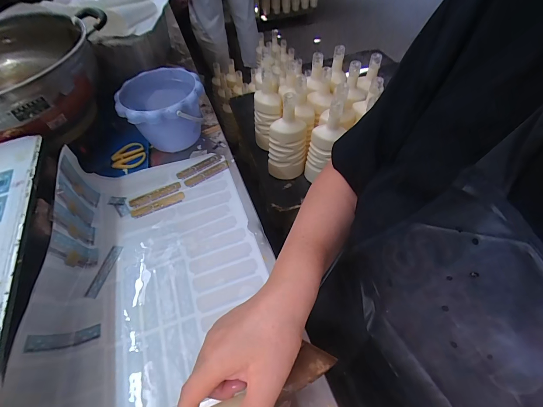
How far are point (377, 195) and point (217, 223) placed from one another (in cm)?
27.8

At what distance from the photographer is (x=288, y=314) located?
0.801 feet

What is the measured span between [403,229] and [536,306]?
0.310 feet

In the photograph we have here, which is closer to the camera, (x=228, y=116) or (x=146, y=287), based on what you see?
(x=146, y=287)

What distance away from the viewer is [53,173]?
416mm

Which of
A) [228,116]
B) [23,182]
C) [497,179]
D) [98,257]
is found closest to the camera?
[497,179]

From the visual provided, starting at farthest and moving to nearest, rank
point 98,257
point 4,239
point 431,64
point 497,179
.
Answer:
point 98,257 → point 4,239 → point 431,64 → point 497,179

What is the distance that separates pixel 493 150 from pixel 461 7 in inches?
4.23

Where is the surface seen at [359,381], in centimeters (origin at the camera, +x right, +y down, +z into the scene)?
(10.4, 21.1, 33.8)

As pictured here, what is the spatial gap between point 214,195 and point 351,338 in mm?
318

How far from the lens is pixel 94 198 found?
1.639 ft

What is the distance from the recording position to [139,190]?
0.533 m

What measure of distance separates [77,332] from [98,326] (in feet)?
0.083

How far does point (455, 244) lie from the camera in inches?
8.26

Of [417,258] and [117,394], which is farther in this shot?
[117,394]

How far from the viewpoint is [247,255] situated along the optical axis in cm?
43.7

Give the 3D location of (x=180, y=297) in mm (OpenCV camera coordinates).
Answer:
(-128, 132, 403)

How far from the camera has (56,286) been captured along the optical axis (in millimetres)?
380

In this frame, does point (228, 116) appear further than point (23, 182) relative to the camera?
Yes

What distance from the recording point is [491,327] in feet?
0.651

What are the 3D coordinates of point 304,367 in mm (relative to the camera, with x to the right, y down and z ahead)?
(29, 142, 249)

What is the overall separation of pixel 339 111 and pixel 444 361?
584 mm

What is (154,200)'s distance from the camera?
1.695 feet
